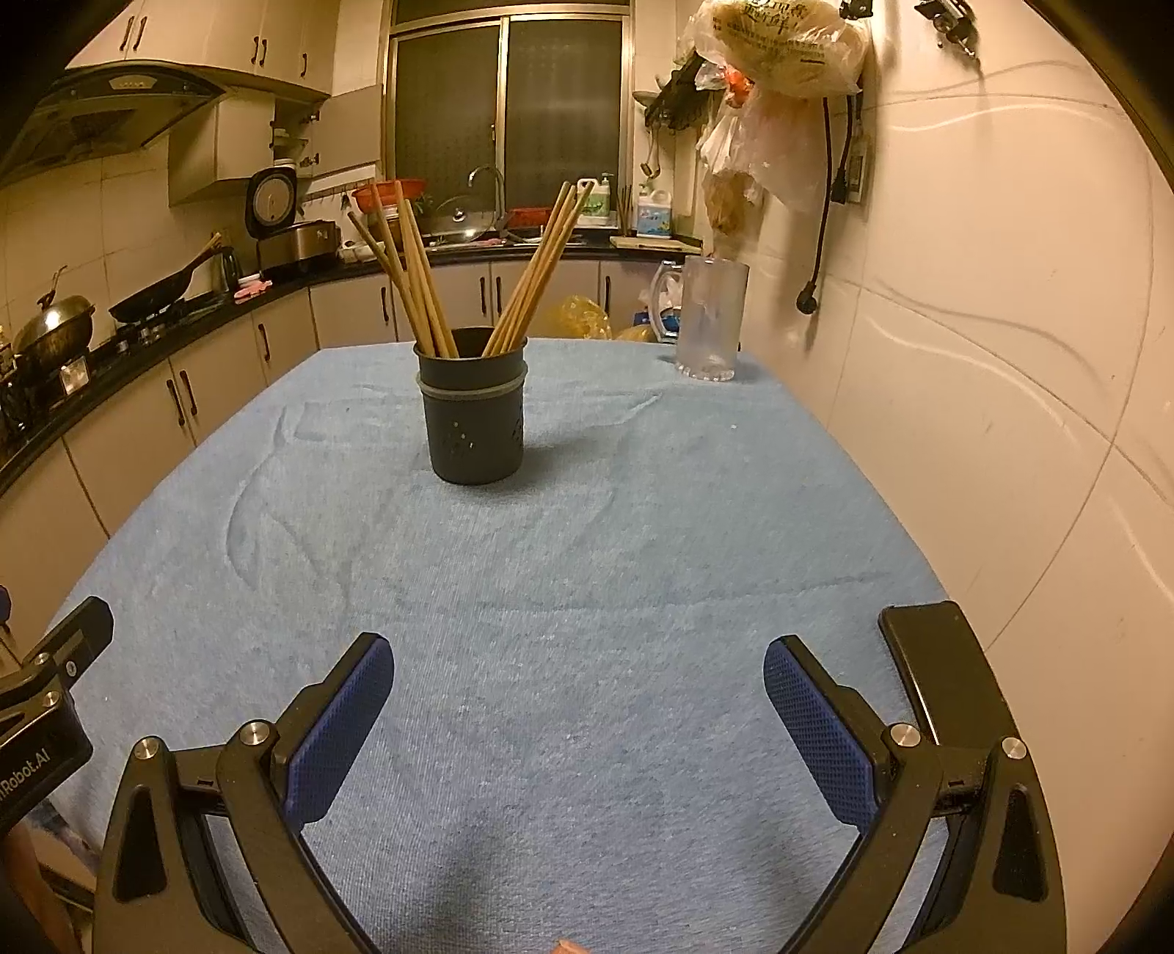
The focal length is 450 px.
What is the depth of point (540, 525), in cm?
29.7
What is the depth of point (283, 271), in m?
1.261
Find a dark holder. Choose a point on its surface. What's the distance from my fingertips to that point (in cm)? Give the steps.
Where the fingertips would meet: pixel (582, 630), depth ≈ 12.9 cm
Dark holder: pixel (470, 392), depth ≈ 28.5 cm
Forward = object depth − fingertip depth = 28.5 − 12.9 = 15.6 cm
Right of the fingertips ≈ -7.2 cm
Down from the fingertips ≈ -11.2 cm
Straight-line distance = √(forward² + right² + down²) = √(15.6² + (-7.2)² + (-11.2)²) = 20.5 cm
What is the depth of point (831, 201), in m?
0.520
